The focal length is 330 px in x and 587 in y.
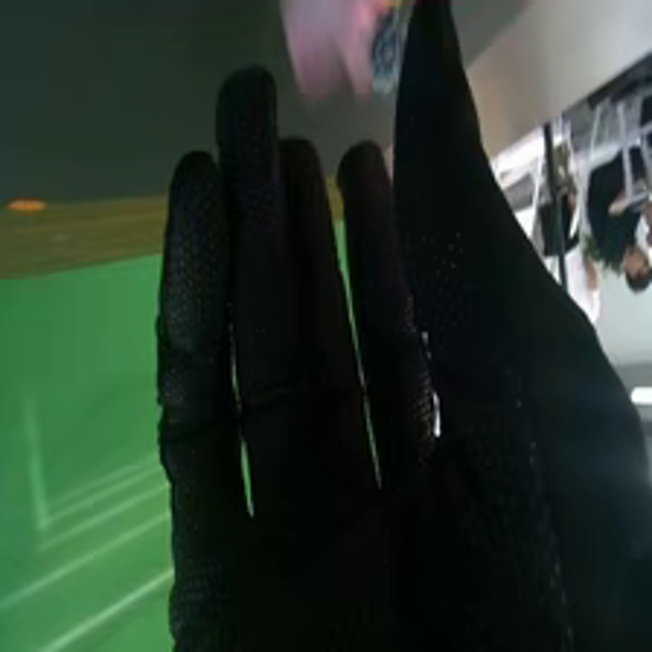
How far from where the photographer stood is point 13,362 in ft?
1.080

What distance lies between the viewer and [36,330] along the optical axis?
34.0 centimetres

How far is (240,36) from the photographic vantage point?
0.177 metres

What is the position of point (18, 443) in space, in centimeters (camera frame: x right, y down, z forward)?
(-31.3, 6.8, 33.0)

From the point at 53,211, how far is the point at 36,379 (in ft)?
0.487

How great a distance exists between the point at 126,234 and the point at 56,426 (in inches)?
5.70

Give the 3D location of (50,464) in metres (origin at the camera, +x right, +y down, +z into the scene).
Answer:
(-0.292, 0.083, 0.342)

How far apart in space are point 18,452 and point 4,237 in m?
0.141

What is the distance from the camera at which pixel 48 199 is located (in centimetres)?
24.1

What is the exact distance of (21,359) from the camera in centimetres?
33.3

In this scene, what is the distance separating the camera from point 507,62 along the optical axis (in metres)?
0.274

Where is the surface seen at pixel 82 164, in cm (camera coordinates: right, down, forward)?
(-16.8, -6.1, 22.2)

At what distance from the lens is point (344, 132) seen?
0.947 ft

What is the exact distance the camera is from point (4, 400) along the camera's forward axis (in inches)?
12.81

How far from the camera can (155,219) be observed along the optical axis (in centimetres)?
31.8
